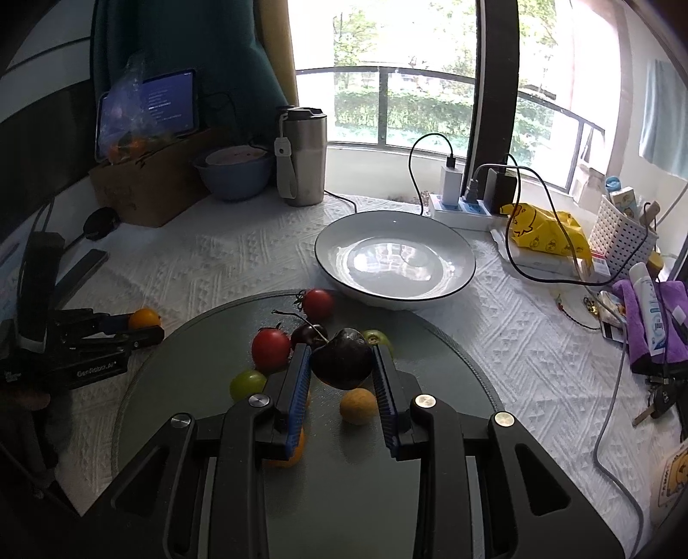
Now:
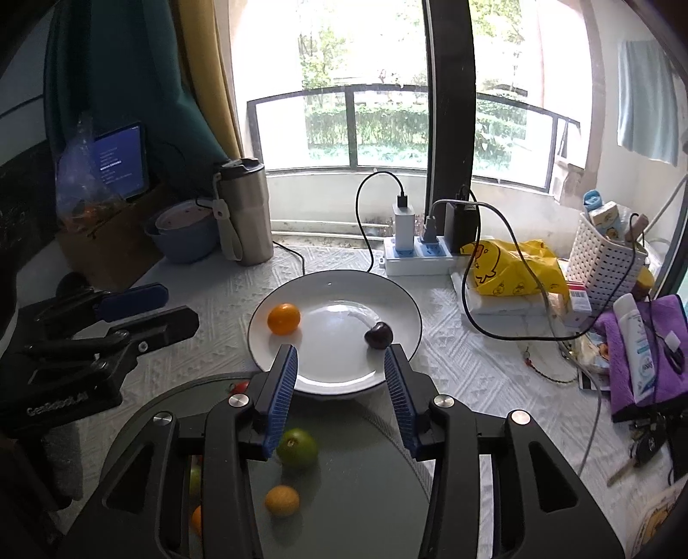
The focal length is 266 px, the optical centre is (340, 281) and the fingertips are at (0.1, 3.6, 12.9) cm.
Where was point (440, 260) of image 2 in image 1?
[482, 217]
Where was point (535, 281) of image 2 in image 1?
[565, 238]
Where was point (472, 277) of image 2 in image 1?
[511, 232]
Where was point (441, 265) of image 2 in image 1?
[482, 222]
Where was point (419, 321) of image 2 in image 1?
[473, 257]
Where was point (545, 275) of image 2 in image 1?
[572, 236]
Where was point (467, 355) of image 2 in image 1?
[510, 293]
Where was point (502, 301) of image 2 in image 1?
[537, 254]
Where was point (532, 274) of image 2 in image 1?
[564, 231]
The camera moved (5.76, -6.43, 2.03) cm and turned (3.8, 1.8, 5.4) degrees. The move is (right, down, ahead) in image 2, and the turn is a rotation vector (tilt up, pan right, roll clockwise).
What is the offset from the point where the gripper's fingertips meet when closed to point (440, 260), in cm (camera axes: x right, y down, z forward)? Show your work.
In image 1: (482, 217)
Lens distortion: too large to triangulate
Depth by eye ≈ 34.8 cm
Right of the camera ≈ 13.9 cm
Down from the camera ≈ -2.8 cm
From the fingertips = (right, down, depth) − fingertips = (13.9, -2.8, 34.8) − (0.1, 3.6, 12.9) = (13.8, -6.4, 21.9) cm
Is that point where the fingertips would close? no
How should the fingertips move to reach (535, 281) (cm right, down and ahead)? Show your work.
In image 1: (565, 238)
Lens distortion: too large to triangulate
Depth by eye ≈ 24.8 cm
Right of the camera ≈ 22.7 cm
Down from the camera ≈ 0.0 cm
From the fingertips = (right, down, depth) − fingertips = (22.7, 0.0, 24.8) − (0.1, 3.6, 12.9) = (22.6, -3.6, 11.9) cm
Is that point where the fingertips would close? no
